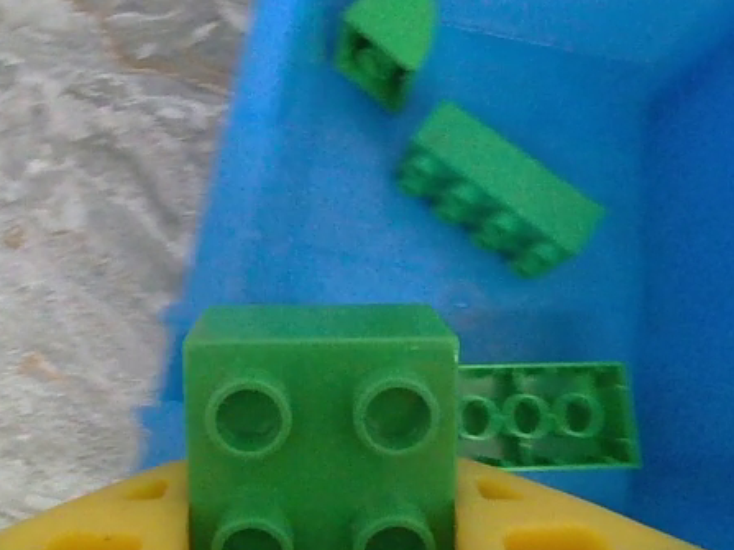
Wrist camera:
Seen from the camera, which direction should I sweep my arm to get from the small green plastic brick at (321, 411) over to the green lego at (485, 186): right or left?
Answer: right
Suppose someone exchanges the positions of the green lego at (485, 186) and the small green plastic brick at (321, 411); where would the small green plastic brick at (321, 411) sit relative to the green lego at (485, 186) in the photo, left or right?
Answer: right
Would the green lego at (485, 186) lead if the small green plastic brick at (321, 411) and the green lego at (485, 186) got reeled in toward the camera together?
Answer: no
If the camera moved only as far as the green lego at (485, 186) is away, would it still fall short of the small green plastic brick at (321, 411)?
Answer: no
